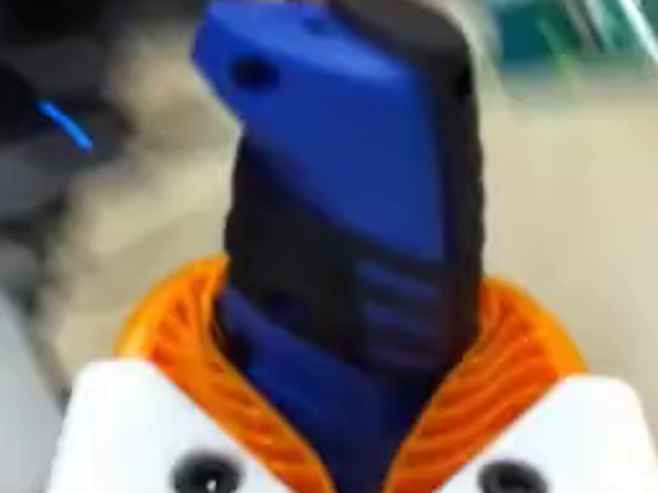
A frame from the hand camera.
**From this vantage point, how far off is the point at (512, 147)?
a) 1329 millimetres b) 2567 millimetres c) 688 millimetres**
c

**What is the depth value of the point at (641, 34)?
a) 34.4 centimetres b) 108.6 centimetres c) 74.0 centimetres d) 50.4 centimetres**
c

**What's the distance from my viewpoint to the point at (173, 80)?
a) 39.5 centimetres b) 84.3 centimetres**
b

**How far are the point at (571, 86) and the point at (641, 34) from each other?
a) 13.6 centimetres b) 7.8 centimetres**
b

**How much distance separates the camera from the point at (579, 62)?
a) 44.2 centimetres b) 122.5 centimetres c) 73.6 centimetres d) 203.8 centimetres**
c

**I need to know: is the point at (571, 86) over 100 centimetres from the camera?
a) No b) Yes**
a

